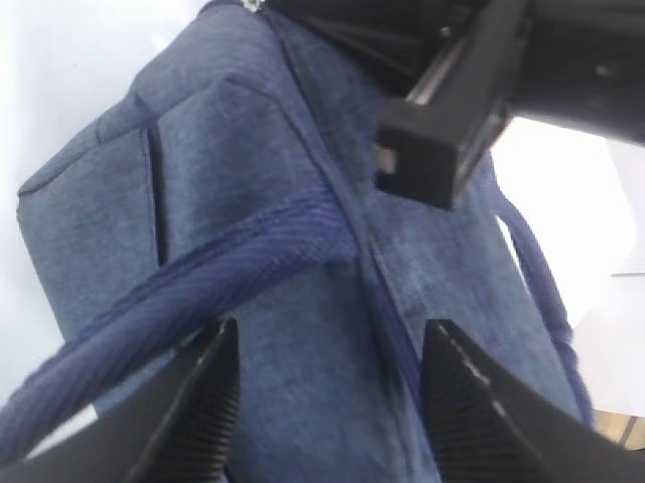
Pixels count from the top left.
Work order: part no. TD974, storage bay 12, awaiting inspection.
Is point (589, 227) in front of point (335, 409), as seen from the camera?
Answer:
No
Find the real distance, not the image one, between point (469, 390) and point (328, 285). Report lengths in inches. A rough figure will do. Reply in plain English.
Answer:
The distance of point (469, 390) from point (328, 285) is about 2 in.
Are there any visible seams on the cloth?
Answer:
Yes, several seams.
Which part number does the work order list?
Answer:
The work order lists part number TD974.
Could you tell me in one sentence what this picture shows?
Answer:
A bundle of dark blue fabric with raised seams and a strap-like band lies on a pale surface, with dark gripper parts at the top right and bottom of the view.
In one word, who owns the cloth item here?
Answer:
Unknown
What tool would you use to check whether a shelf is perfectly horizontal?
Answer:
A spirit level.
